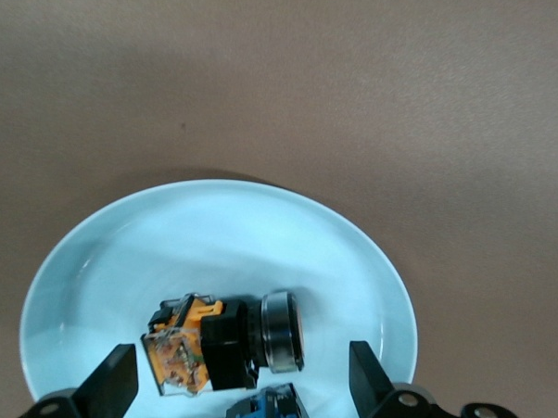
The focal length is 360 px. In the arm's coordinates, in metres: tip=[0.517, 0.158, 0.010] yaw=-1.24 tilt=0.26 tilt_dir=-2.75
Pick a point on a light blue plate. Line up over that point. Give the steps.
Light blue plate: at (219, 237)
Spot straight below the gripper: (245, 350)
Offset right in the image ≈ -0.011 m
Offset up in the image ≈ 0.047 m
Image right, in the arm's axes = (cos(yaw), sin(yaw)) = (cos(-1.24), sin(-1.24)) = (0.325, -0.946)
Image up, in the arm's axes = (-sin(yaw), cos(yaw)) = (0.946, 0.325)
Move = offset right × image right + offset up × image up = -0.011 × (0.325, -0.946) + 0.047 × (0.946, 0.325) = (0.041, 0.026) m
New position = tip + move = (0.517, 0.158) + (0.041, 0.026) = (0.558, 0.184) m
Length of the move = √(0.041² + 0.026²) = 0.049 m
Lined up before the move (within 0.02 m)? 0.049 ≥ 0.02, so no
